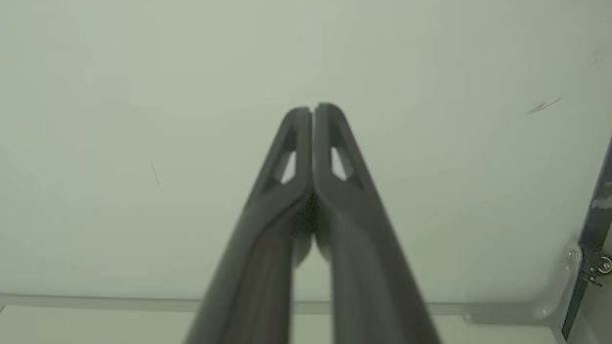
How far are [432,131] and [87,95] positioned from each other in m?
0.571

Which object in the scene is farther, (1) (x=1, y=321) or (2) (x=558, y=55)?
(1) (x=1, y=321)

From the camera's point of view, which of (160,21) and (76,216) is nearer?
(160,21)

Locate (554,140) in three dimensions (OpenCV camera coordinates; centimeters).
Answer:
(42.4, -5.5, 83.4)

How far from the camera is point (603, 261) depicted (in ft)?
2.911

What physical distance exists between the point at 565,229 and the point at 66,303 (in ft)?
3.324

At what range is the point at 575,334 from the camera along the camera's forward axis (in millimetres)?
984

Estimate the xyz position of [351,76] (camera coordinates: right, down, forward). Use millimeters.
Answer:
(73, -153, 763)

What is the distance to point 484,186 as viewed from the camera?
2.885 feet

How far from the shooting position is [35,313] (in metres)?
1.013

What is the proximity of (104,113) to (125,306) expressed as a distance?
0.445 meters

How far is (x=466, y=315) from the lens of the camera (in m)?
1.041

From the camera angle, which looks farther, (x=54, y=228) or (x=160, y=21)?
(x=54, y=228)

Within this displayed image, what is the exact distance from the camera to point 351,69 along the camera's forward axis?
756 millimetres

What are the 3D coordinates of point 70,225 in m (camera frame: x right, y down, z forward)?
(-0.444, 0.101, 0.905)

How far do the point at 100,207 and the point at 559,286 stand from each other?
90.5 cm

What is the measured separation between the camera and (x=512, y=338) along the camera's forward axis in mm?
1062

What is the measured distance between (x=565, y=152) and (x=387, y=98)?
33.2 centimetres

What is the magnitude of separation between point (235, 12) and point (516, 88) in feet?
1.517

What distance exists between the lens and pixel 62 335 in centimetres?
96.2

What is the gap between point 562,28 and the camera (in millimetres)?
738
